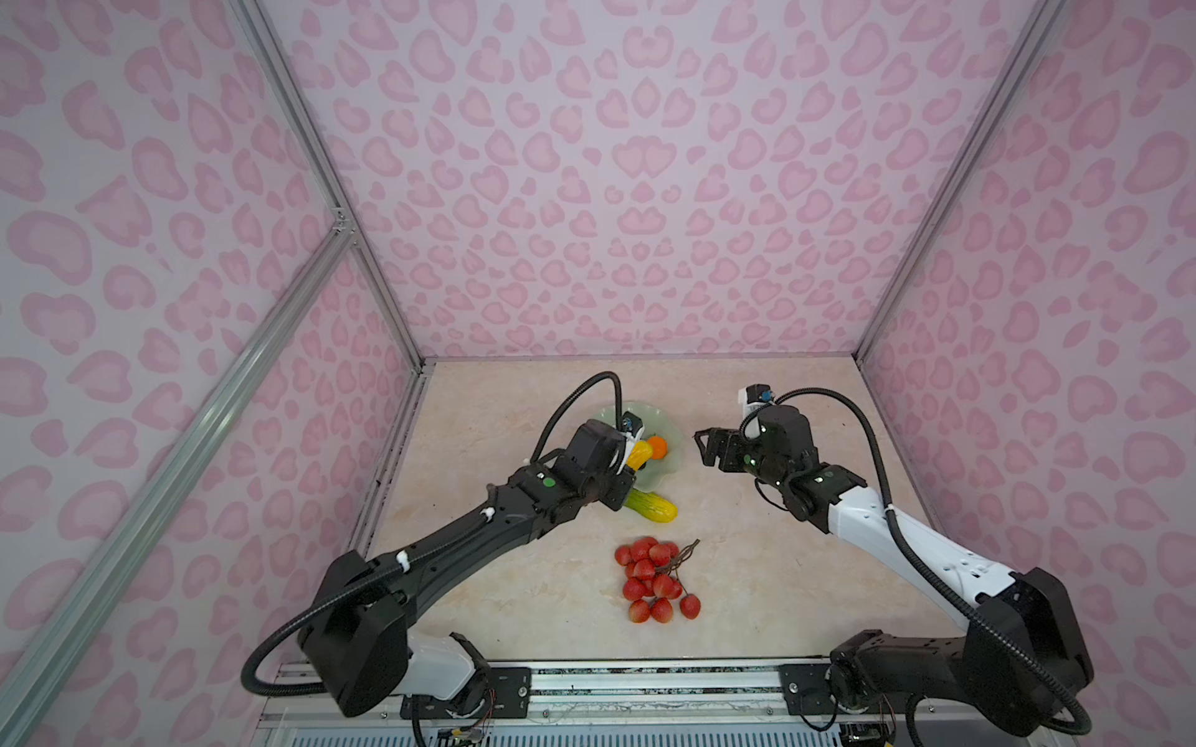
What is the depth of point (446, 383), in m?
1.190
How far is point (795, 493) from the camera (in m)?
0.614
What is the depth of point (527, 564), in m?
0.888
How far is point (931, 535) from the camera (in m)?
0.503
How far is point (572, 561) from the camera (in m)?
0.892
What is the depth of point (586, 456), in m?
0.612
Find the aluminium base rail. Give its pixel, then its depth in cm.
(722, 693), 75.8 cm
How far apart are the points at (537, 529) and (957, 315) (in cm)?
93.2
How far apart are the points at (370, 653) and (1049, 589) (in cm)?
61.1
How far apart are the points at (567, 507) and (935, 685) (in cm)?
46.3
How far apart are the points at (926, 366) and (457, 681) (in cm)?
108.8
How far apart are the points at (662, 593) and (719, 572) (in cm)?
14.0
